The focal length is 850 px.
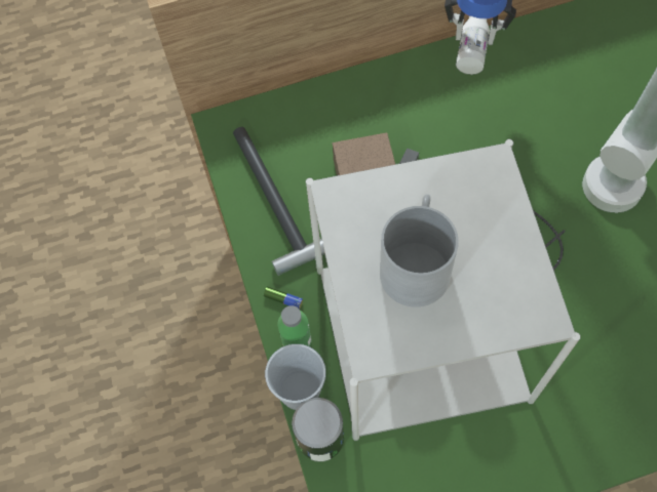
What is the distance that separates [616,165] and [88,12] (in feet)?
6.10

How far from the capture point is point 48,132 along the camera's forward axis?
246.2 cm

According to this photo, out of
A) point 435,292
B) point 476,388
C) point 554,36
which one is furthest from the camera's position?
point 554,36

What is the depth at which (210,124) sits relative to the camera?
5.219 feet

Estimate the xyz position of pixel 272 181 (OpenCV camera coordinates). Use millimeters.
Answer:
(-100, -114, 1510)

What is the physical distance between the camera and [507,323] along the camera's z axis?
1.07 m

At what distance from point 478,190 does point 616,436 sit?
474mm

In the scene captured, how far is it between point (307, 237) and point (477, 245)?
1.423ft

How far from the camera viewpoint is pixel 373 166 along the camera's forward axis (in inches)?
57.81

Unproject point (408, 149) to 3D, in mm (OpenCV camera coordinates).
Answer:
(144, -176, 1536)

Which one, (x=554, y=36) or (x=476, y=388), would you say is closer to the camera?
(x=476, y=388)

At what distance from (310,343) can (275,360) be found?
10.8 centimetres

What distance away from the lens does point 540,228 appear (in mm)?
1475

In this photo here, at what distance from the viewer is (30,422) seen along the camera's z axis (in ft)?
6.89

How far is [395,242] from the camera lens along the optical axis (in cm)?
109.9

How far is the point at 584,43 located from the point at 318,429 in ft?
3.03

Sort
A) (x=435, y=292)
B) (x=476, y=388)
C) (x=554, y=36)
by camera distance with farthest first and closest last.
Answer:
1. (x=554, y=36)
2. (x=476, y=388)
3. (x=435, y=292)

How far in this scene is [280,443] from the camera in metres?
2.06

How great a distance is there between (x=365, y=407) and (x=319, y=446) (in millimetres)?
145

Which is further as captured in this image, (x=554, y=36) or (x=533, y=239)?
(x=554, y=36)

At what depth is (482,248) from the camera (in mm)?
1117

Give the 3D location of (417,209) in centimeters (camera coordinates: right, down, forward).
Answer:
(10.8, -4.4, 103.2)
